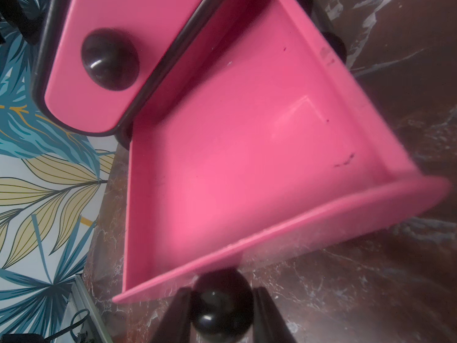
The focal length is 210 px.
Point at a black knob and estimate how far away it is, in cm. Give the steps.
Pixel: (109, 54)
Endpoints: (88, 74), (132, 44)
Apparent span = sqrt((132 - 88)^2 + (74 - 44)^2) = 53 px
Actual span: about 2.9 cm
Depth = focal length * actual span / apparent span = 210 * 2.9 / 53 = 11.5 cm
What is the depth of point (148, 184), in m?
0.179
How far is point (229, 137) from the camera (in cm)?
13.7
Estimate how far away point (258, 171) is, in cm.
11.7
